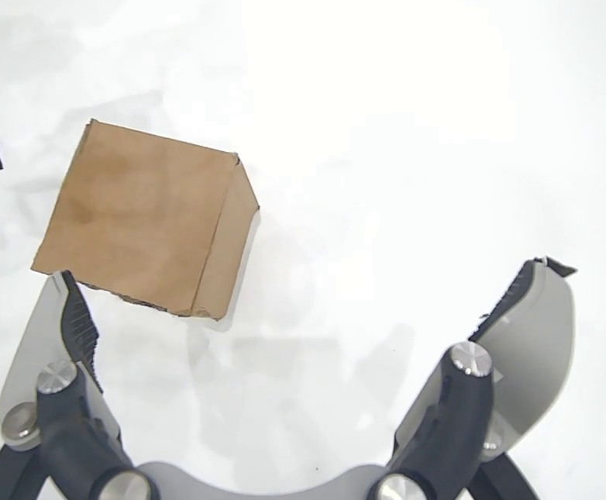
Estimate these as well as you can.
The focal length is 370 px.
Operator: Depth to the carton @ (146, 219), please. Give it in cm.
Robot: 16.9
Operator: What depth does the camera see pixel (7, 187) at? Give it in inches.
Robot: 10.1
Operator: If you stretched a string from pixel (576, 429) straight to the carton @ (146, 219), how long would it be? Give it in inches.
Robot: 11.0
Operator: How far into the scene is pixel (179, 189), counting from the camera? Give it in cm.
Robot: 17.1
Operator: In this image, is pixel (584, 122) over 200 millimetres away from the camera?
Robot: yes
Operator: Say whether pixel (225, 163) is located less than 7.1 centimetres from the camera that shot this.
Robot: no
